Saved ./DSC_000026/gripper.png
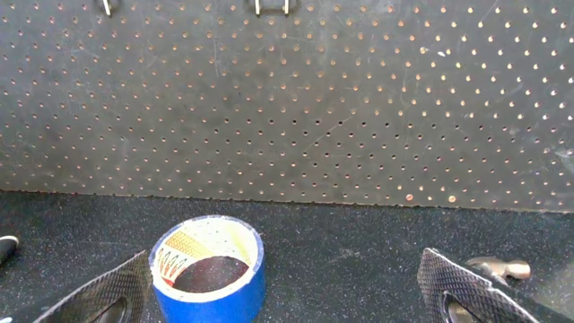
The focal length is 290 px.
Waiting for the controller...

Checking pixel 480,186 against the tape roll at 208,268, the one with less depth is the tape roll at 208,268.
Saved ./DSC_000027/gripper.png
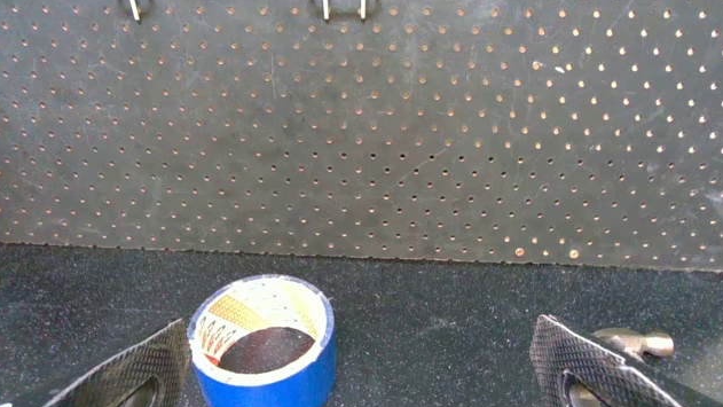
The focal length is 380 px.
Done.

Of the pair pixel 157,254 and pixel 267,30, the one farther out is pixel 157,254.
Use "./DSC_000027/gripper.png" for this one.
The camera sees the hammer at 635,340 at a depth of 26.9 cm.
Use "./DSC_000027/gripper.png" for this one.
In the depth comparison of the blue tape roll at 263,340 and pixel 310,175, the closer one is the blue tape roll at 263,340.
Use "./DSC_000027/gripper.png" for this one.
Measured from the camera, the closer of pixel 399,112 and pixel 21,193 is pixel 399,112.
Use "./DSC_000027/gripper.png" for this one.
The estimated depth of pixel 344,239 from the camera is 36.6 cm.
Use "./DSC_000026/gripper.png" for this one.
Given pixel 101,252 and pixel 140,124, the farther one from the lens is pixel 140,124.
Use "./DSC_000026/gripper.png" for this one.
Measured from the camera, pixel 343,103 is 32.0 cm away.
